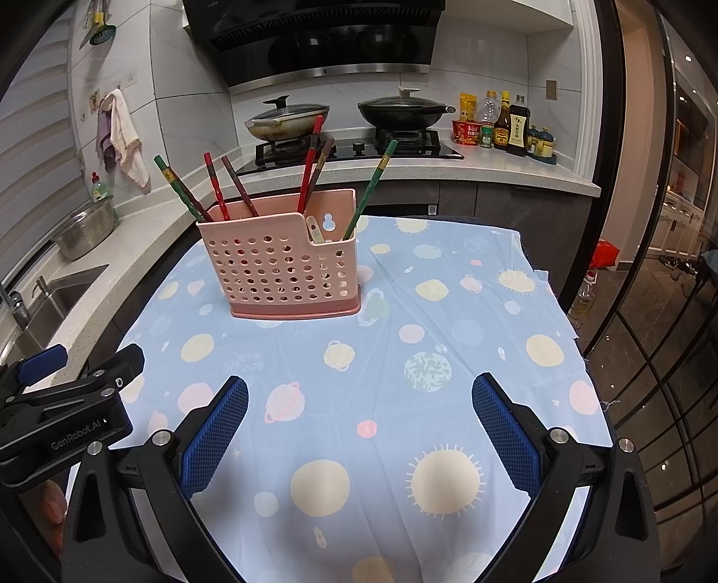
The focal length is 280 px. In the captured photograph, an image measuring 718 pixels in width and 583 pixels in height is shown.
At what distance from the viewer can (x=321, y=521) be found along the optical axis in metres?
0.17

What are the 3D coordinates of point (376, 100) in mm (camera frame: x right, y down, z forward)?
(59, -746, 833)

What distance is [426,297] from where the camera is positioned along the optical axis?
37.5cm

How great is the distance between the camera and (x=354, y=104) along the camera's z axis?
3.384 ft

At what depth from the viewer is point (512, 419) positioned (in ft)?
0.23

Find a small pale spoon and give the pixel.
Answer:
[314, 230]

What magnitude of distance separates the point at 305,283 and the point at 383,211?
54.6 cm

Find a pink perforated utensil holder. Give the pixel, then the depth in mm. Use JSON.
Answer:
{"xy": [281, 267], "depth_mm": 309}

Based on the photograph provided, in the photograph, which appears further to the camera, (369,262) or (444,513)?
(369,262)

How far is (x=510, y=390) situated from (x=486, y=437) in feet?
0.21

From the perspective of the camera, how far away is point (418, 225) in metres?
0.52

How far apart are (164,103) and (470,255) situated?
3.215 ft

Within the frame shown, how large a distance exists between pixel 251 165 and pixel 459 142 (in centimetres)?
85.0

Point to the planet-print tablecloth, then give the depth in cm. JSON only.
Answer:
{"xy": [403, 359], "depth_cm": 30.0}

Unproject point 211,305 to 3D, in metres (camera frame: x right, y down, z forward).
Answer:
(-0.232, 0.006, 0.388)

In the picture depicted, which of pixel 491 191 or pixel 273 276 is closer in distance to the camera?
pixel 273 276

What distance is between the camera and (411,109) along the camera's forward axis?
73.3 centimetres

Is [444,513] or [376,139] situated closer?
[444,513]

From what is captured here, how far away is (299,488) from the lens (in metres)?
0.20

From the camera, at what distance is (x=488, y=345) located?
0.30m
